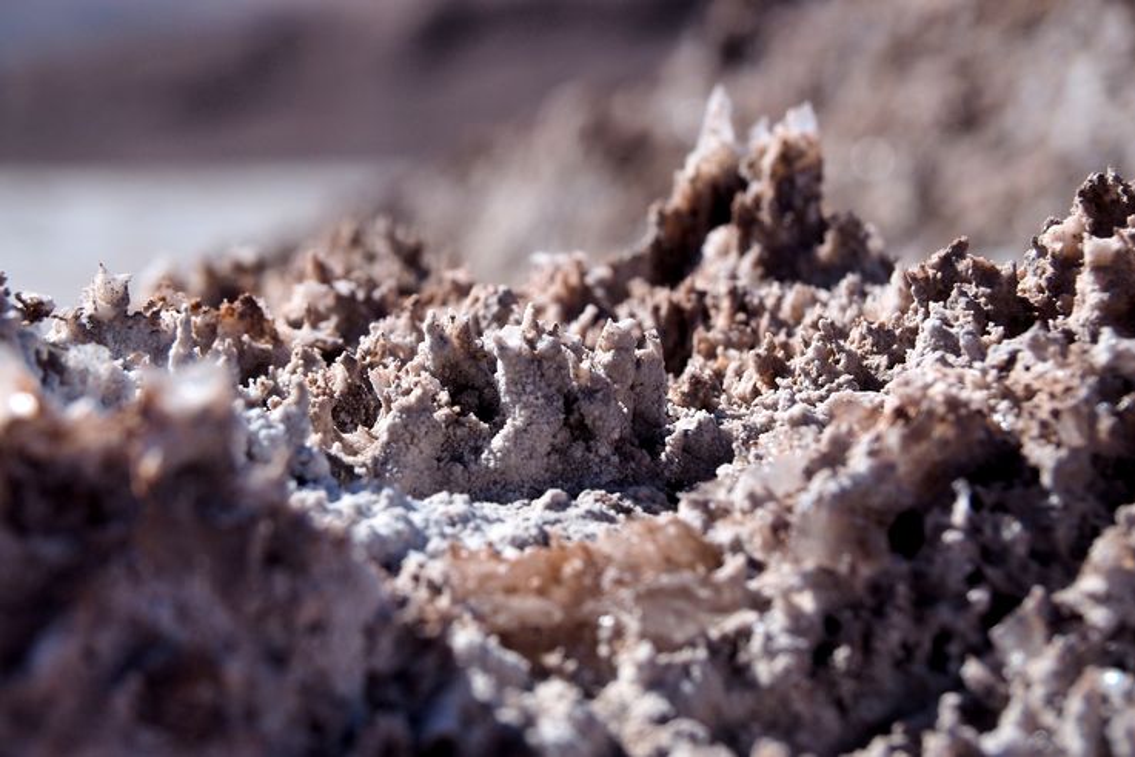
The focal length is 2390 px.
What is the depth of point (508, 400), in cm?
33.4
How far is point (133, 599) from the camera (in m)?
0.27
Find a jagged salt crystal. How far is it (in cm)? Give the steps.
Position in the image: (716, 123)
Edge pixels: (710, 150), (723, 86)
Apparent span = √((723 - 710)² + (150 - 86)²) = 65 px
Physical span ≈ 1.2 cm
Distance from the camera = focal length · physical span / apparent span = 2390 · 1.2 / 65 = 44.1 cm
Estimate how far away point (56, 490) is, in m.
0.27
